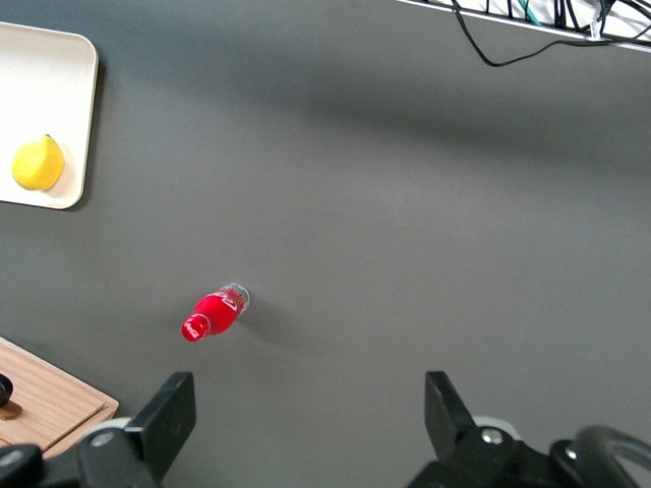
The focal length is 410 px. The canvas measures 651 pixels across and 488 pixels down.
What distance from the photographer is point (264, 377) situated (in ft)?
2.193

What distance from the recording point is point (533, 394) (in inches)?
26.15

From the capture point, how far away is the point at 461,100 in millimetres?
617

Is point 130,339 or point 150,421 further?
point 130,339

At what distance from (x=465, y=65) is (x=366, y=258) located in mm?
329

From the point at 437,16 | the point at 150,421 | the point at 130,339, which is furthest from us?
the point at 130,339

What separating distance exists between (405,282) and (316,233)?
0.161m

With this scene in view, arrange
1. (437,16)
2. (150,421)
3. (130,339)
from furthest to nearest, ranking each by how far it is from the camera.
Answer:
(130,339) > (437,16) > (150,421)

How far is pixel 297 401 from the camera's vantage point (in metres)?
0.673

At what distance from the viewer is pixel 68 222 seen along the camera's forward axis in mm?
654

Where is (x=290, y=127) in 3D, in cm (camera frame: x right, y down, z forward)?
(-6.4, -17.6, 62.4)

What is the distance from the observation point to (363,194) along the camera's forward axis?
0.635m

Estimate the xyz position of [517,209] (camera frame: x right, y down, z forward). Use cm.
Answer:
(28.9, -4.9, 63.1)

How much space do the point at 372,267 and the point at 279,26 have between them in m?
0.392

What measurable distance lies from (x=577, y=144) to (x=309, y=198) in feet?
1.368

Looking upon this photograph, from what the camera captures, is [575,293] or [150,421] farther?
[575,293]

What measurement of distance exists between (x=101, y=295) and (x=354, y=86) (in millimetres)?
526

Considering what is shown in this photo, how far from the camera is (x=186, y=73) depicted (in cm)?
61.8

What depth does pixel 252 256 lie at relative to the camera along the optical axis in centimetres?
64.8

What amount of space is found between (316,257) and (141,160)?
0.315 m

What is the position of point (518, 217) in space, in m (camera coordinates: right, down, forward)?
(0.291, -0.037, 0.632)

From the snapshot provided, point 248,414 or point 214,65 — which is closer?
point 214,65

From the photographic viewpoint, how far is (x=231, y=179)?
635 millimetres
